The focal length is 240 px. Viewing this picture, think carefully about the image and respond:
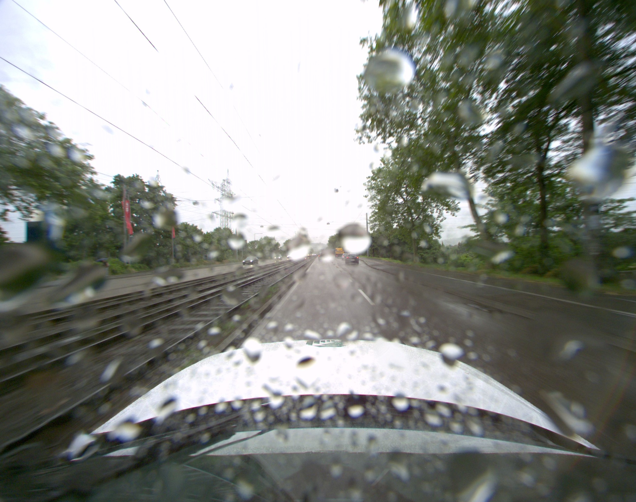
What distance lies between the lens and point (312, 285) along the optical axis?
1200 cm

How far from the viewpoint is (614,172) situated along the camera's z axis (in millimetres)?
13865

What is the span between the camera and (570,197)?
25.0 meters

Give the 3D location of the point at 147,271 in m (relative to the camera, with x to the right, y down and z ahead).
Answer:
(-25.55, 3.20, 34.77)

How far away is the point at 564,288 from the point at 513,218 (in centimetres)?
2569

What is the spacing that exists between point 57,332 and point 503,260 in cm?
2542

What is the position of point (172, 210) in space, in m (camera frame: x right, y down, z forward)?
(-24.80, -6.44, 39.44)

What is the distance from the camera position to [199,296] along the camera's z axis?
34.3 feet

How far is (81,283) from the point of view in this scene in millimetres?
17794

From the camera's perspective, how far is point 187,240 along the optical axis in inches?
1825

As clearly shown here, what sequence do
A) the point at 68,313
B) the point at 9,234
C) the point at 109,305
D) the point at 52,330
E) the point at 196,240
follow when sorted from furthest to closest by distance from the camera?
the point at 196,240, the point at 9,234, the point at 109,305, the point at 68,313, the point at 52,330

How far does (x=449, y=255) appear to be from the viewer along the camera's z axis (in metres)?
56.5

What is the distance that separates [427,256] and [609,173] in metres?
27.6

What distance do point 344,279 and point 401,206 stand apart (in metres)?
11.0

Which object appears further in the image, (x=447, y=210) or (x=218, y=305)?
(x=447, y=210)

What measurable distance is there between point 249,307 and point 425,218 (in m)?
17.4

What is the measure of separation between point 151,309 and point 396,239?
29.8 metres

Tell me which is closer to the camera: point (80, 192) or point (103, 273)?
point (80, 192)

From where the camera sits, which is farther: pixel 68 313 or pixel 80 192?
pixel 80 192

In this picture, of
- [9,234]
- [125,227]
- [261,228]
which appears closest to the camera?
[9,234]

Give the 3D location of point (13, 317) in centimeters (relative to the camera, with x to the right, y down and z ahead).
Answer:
(-924, 199, 711)

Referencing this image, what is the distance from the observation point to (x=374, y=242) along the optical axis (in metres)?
45.3

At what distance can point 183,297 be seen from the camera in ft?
35.1
